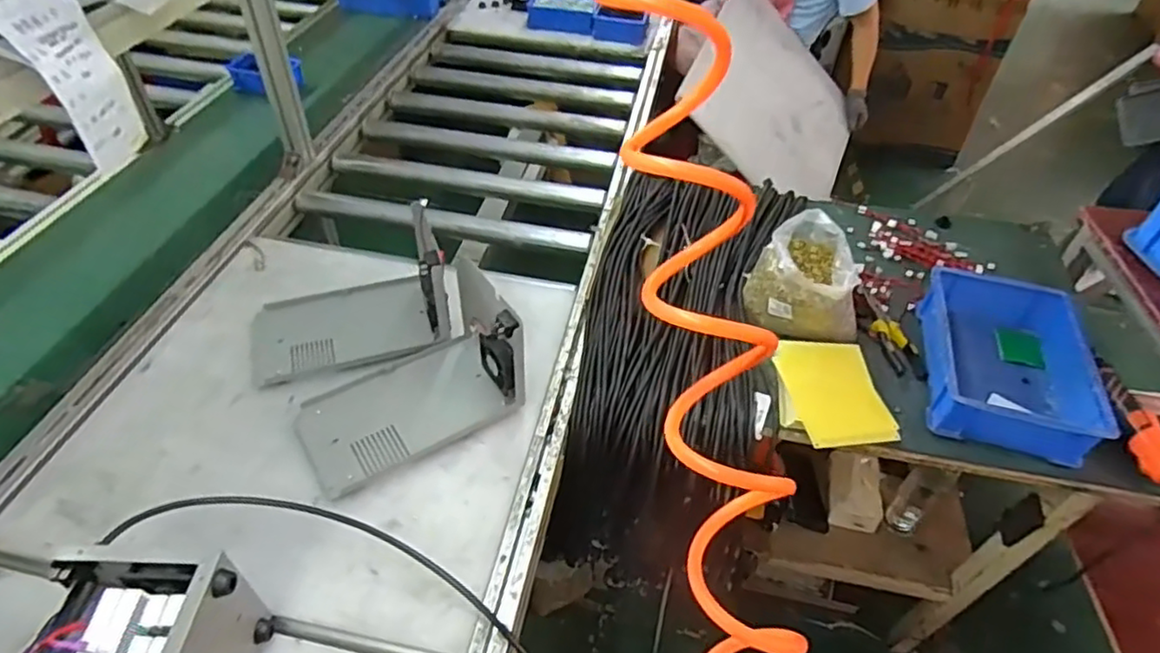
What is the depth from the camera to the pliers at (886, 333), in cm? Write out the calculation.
Edges: (857, 286), (924, 381)
True span across the view ≈ 18.9 cm
Span in pixels = sqrt((924 - 857)^2 + (381 - 286)^2) = 116 px
Focal length ≈ 650 px
Depth = focal length * true span / span in pixels = 650 * 18.9 / 116 = 105.9 cm
